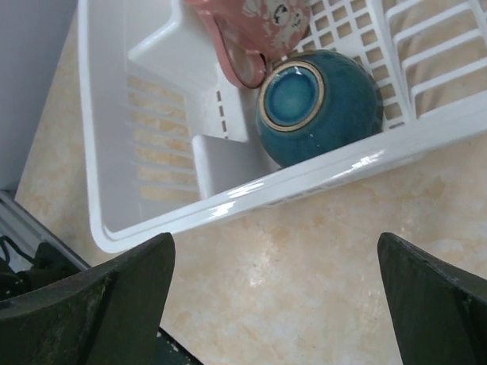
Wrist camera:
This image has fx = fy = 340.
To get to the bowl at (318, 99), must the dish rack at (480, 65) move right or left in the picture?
left
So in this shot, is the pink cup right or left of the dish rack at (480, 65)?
left
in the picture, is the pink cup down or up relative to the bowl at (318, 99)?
up
